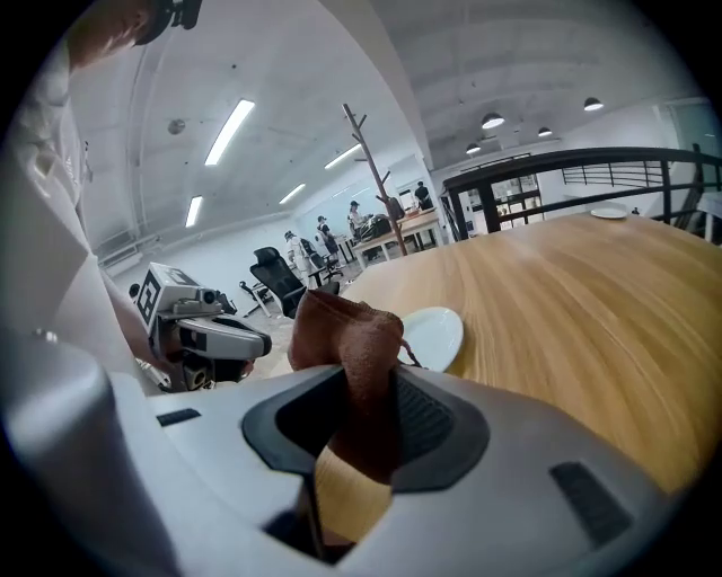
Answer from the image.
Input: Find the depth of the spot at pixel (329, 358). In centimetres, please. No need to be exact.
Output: 11 centimetres
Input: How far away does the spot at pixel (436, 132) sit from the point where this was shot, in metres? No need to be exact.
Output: 3.87 metres
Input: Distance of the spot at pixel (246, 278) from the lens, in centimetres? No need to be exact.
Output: 469 centimetres
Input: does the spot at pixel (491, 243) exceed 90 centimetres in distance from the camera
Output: no
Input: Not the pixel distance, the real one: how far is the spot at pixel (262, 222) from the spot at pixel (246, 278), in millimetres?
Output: 2170 millimetres
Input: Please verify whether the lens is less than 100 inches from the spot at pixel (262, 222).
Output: no
